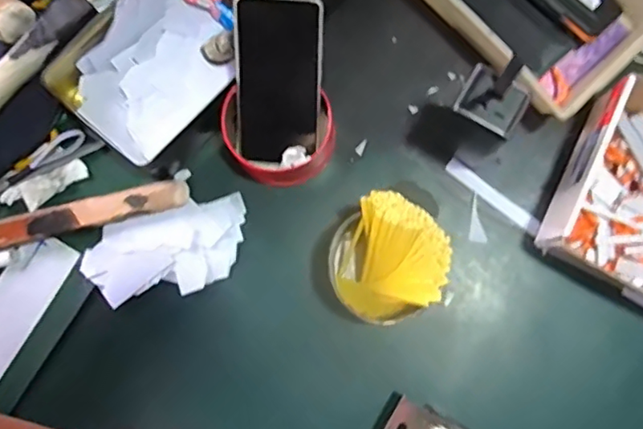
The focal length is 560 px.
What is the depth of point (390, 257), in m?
0.46
